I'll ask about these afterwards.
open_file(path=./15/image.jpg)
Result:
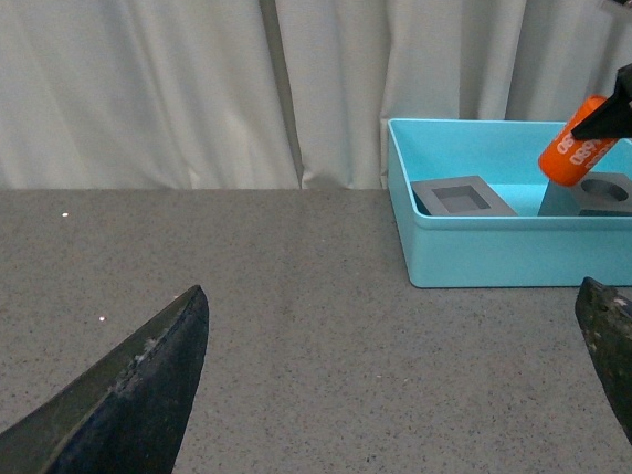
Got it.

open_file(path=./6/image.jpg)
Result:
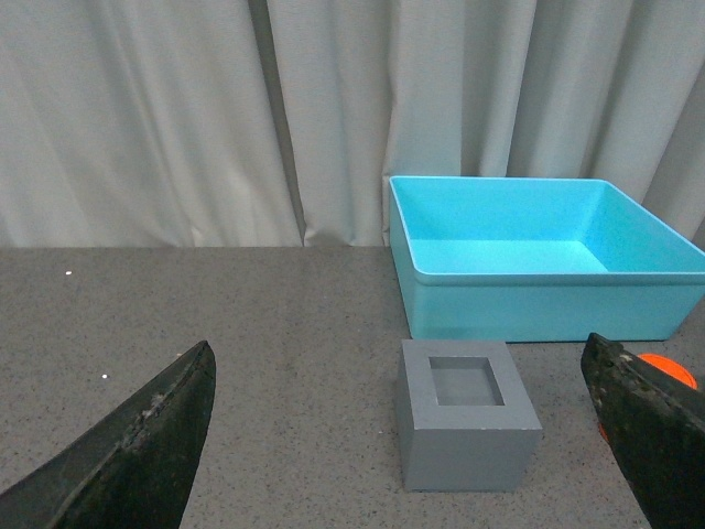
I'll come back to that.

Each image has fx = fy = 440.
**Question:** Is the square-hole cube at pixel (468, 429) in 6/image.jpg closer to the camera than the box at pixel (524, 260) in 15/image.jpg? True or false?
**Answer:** True

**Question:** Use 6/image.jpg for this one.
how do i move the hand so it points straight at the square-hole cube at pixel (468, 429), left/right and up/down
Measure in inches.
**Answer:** right: 2.8, down: 7.1

